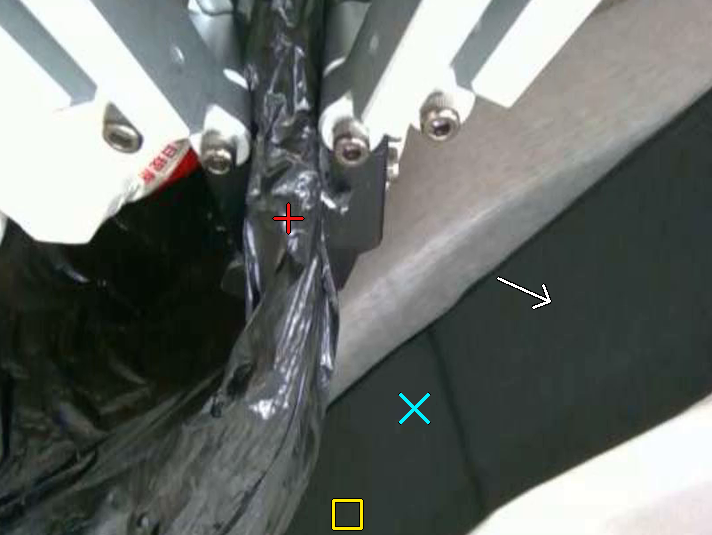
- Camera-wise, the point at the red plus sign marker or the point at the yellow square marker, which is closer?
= point at the red plus sign marker
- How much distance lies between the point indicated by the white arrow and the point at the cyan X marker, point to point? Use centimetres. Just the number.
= 8.2
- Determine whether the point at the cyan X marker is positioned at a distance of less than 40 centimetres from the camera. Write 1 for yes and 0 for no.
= 1
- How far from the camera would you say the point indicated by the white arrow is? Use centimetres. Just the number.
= 21.1
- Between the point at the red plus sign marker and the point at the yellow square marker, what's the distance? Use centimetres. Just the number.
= 16.5
